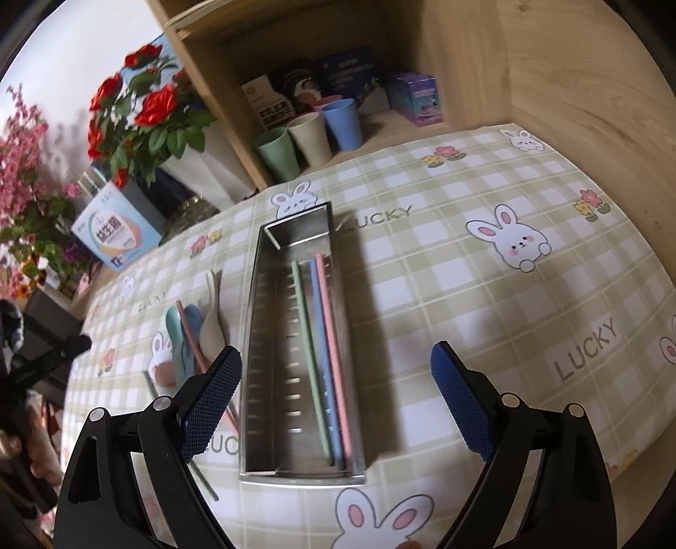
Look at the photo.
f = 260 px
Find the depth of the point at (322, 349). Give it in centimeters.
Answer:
~23.2 cm
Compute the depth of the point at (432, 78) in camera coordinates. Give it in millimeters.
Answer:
~397 mm
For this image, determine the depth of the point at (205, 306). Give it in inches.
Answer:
~13.1 in
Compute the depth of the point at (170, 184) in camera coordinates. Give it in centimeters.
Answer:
~62.3 cm
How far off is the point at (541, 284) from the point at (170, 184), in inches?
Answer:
~33.5 in
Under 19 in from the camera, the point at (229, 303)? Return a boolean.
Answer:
True
